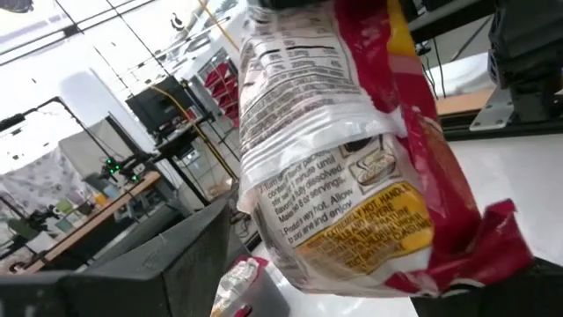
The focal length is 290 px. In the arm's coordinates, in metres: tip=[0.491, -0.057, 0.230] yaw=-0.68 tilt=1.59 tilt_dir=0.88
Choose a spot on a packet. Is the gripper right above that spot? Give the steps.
Packet: pixel (356, 198)
Spot straight below the gripper: (309, 210)
Error right in the picture: about 0.017 m
Error up in the picture: about -0.037 m, ignoring height (the point only appears above the landing spot because of the viewpoint)
Picture right, in the arm's axes = (cos(yaw), sin(yaw)) = (cos(-0.68), sin(-0.68)) = (0.778, -0.629)
Picture up, in the arm's axes = (-sin(yaw), cos(yaw)) = (0.629, 0.778)
Move = error right * picture right + error up * picture up = 0.017 * (0.778, -0.629) + (-0.037) * (0.629, 0.778) = (-0.010, -0.039) m
Goal = tip + move = (0.491, -0.057) + (-0.010, -0.039) = (0.481, -0.096) m
Distance to move = sqrt((-0.010)^2 + (-0.039)^2) = 0.040 m
Lined up (within 0.02 m)? 0.040 >= 0.02, so no
